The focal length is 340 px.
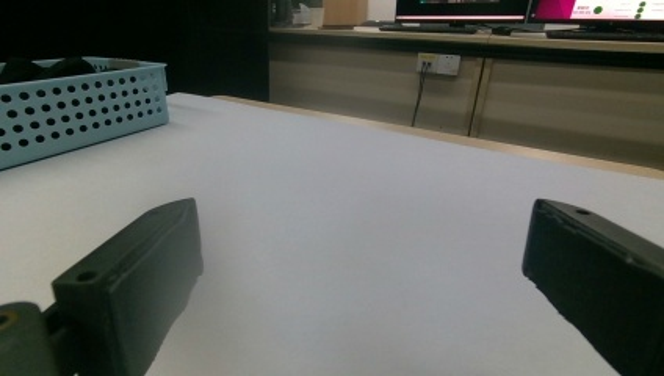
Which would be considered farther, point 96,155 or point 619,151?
point 619,151

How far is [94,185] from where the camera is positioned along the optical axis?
0.326m

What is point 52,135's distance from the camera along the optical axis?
382 mm

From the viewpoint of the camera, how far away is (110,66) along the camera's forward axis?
0.531 metres

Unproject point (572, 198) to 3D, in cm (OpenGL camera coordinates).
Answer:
(22.6, -1.0, -31.7)

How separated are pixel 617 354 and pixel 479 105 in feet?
4.892

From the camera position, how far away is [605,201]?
1.029ft

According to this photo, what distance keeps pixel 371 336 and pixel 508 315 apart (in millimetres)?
81

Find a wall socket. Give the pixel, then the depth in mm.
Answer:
[437,65], 1382 mm

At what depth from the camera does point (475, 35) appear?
4.311 feet

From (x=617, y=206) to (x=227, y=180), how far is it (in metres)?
0.365

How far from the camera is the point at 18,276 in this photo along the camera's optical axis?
216 millimetres

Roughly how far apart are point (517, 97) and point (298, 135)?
119.1 cm

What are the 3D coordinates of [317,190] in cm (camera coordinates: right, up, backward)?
(-1.4, -0.3, -32.5)

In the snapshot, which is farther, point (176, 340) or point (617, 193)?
point (617, 193)

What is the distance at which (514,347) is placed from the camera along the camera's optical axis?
176mm

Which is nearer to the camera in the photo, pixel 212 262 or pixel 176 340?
pixel 176 340

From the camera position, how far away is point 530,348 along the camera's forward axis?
175 millimetres
